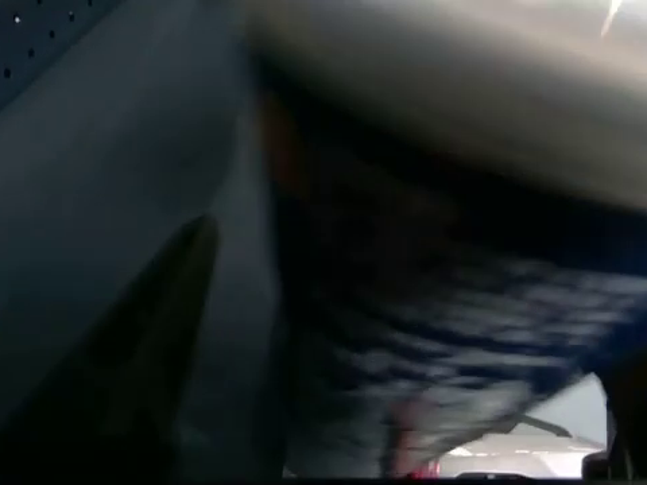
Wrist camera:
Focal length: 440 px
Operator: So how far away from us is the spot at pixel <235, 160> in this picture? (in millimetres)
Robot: roughly 286 mm
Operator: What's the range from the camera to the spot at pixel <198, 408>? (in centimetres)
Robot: roughly 19.9 cm
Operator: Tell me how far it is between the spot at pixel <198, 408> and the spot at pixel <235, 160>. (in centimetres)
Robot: roughly 15.3 cm
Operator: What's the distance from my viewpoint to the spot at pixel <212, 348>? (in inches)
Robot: roughly 8.5 in
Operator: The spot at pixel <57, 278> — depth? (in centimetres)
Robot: roughly 23.0 cm
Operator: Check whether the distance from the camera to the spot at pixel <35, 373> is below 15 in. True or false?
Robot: true
